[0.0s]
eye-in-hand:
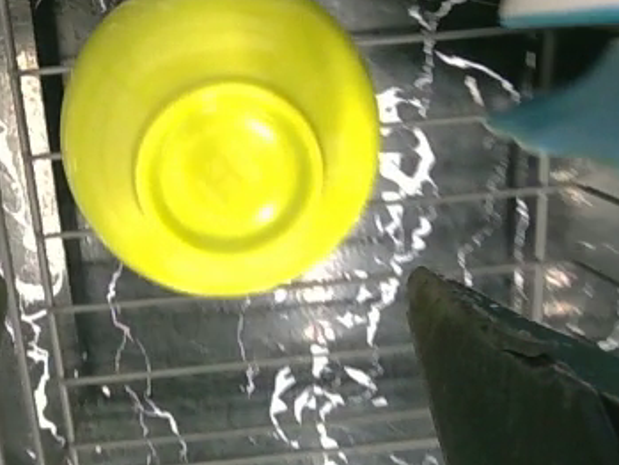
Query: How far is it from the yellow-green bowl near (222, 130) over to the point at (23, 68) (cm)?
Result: 11.0 cm
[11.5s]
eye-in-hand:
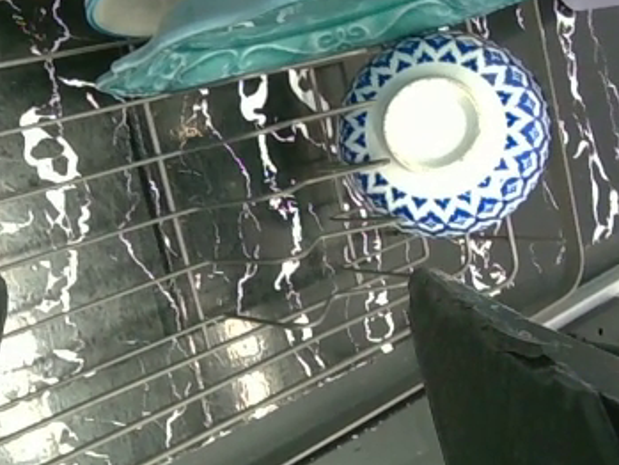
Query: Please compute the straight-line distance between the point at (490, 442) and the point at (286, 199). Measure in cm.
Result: 31.6 cm
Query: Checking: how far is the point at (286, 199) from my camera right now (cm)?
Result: 42.4 cm
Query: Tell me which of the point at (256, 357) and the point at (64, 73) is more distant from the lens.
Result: the point at (256, 357)
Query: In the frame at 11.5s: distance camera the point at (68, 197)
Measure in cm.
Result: 34.1 cm
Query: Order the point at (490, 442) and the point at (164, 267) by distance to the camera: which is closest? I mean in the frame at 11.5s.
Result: the point at (490, 442)
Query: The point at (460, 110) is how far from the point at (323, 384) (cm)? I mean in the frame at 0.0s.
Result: 13.0 cm
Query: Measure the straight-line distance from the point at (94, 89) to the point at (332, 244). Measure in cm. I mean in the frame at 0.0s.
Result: 8.8 cm
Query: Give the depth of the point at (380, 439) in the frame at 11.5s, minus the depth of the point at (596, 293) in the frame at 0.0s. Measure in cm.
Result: 15.3 cm
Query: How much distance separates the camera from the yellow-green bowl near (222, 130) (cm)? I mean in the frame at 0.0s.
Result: 18.5 cm
